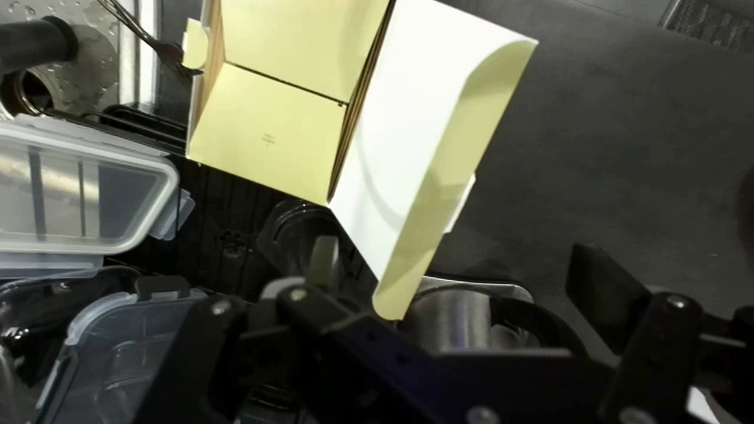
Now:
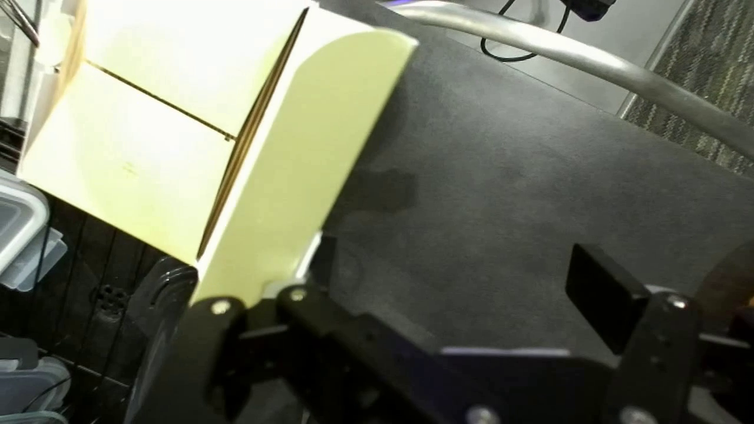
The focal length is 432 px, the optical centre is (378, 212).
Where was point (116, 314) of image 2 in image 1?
[236, 251]
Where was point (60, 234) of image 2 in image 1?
[188, 193]
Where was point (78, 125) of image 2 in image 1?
[225, 110]
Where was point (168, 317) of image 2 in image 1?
[291, 249]
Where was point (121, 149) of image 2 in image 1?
[259, 125]
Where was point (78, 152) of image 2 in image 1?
[227, 131]
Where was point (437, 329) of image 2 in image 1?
[500, 235]
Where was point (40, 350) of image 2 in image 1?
[187, 283]
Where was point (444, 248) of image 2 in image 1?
[502, 166]
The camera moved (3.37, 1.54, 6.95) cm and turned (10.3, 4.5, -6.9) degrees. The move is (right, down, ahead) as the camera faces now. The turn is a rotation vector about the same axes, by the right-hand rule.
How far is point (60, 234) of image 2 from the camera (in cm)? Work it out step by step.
In image 1: (188, 193)
Lens distortion: small
With the camera's turn undone = (188, 193) rotated by (-10.3, -4.5, 6.9) degrees = (144, 246)
Disparity in x = 144 - 60 = 84 px
Pixels from centre = 144 - 378 = -234 px
Depth = (focal length · move right - pixels from centre · move ahead) / disparity = (432 · 3.37 - (-234) · 6.95) / 84 = (1455.84 - (-1626.3)) / 84 = 3082.14 / 84 = 36.7 cm
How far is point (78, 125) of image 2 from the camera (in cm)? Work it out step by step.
In image 1: (225, 110)
Lens distortion: small
With the camera's turn undone = (225, 110) rotated by (-10.3, -4.5, 6.9) degrees = (200, 168)
Disparity in x = 200 - 78 = 122 px
Pixels from centre = 200 - 378 = -178 px
Depth = (focal length · move right - pixels from centre · move ahead) / disparity = (432 · 3.37 - (-178) · 6.95) / 122 = (1455.84 - (-1237.1)) / 122 = 2692.94 / 122 = 22.1 cm
